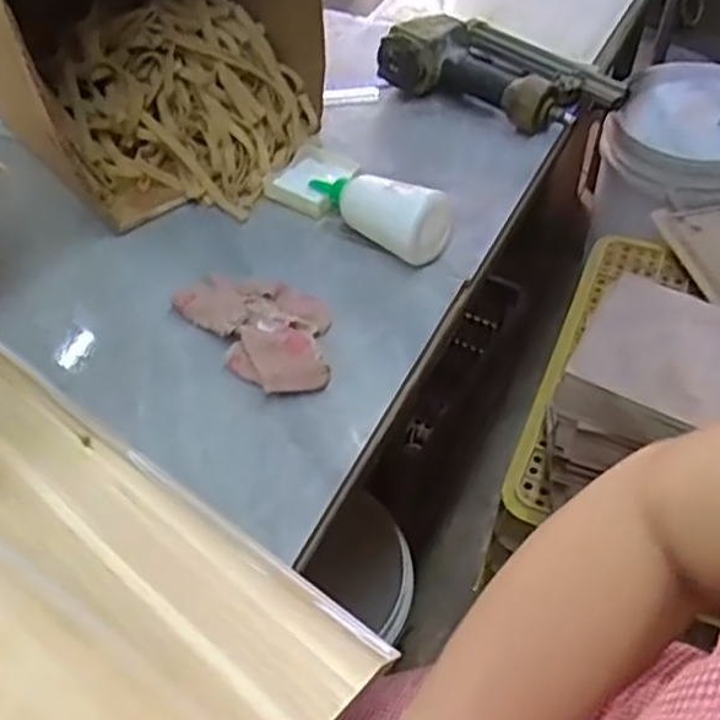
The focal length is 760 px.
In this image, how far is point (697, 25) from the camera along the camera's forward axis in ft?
6.791

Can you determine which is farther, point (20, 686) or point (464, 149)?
point (464, 149)

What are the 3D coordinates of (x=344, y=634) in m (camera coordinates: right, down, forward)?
(-0.010, 0.167, 0.454)

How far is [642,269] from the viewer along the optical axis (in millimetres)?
1224

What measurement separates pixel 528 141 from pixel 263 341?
0.392 m

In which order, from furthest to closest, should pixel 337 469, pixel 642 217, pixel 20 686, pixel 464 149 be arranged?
pixel 642 217
pixel 464 149
pixel 337 469
pixel 20 686

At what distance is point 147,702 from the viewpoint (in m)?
0.401

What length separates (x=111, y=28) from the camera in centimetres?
76.4

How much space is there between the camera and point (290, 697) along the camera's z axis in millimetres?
427

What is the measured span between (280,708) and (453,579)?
847 millimetres

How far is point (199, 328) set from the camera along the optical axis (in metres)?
0.640

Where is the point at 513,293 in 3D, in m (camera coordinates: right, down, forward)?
(0.255, -0.109, 1.280)

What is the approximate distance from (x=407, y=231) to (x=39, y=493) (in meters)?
0.361

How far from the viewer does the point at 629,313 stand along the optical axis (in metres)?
0.814

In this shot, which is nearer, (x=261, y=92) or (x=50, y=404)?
(x=50, y=404)

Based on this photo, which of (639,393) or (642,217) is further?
(642,217)

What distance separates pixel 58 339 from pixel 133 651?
30.5 centimetres

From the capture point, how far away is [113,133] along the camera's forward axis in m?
0.754

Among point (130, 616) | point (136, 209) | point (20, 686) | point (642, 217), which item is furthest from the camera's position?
point (642, 217)

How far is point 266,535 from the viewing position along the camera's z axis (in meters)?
0.523

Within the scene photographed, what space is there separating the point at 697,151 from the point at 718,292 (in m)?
0.390

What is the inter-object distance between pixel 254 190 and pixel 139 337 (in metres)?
0.194

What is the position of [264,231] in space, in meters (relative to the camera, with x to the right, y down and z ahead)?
(-0.090, -0.120, 0.723)
